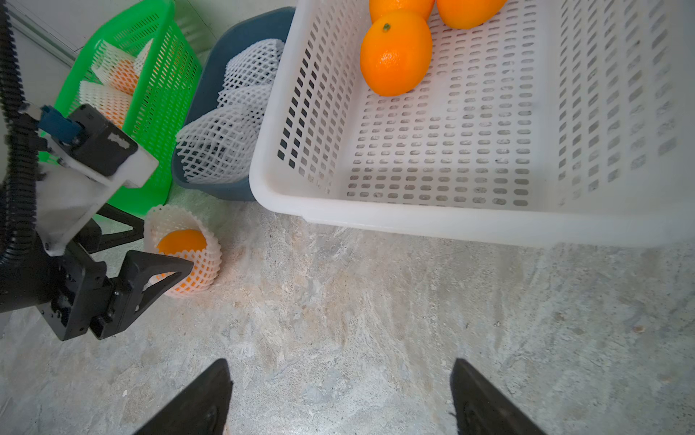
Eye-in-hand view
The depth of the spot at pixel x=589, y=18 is 19 centimeters.
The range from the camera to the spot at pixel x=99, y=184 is 19 centimeters.
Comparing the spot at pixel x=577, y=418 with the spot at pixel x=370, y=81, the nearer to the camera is the spot at pixel x=577, y=418.
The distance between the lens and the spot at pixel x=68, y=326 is 19 centimeters.
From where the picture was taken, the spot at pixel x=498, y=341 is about 20 centimeters away.
